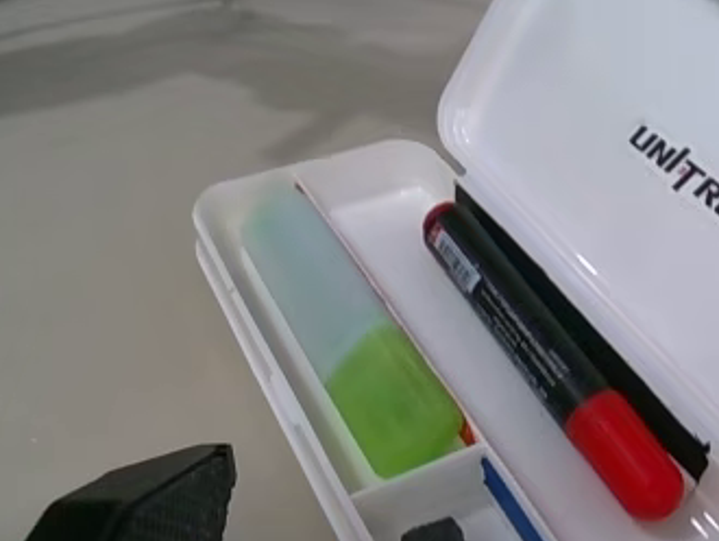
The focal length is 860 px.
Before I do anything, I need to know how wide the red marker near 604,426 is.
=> 1.7 cm.
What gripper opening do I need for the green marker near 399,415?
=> 2.7 cm.
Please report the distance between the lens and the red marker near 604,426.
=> 22.8 cm.
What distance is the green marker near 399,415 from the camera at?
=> 23.9 cm.
